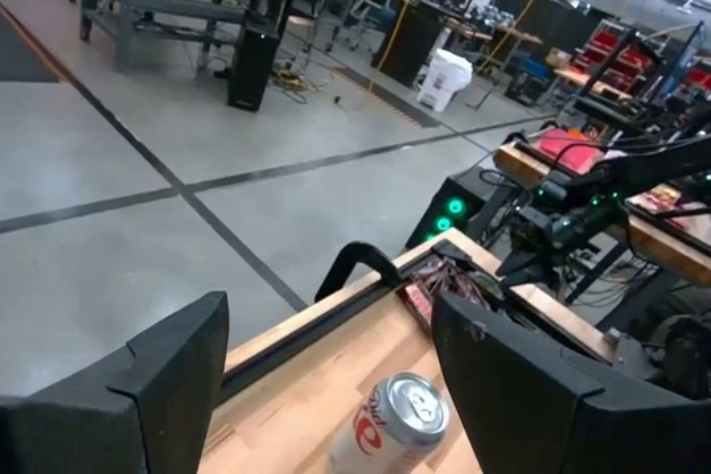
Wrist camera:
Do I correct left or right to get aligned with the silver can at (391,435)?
right

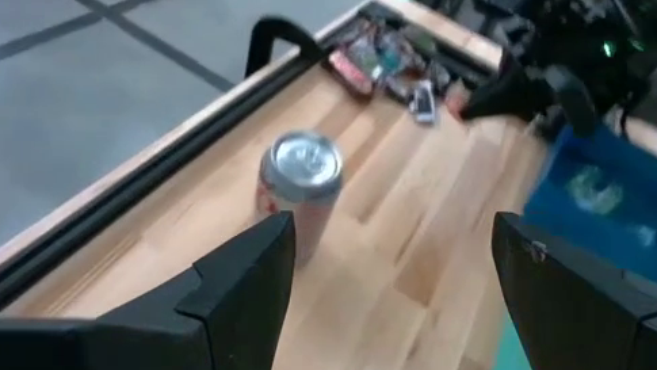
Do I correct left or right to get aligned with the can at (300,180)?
left

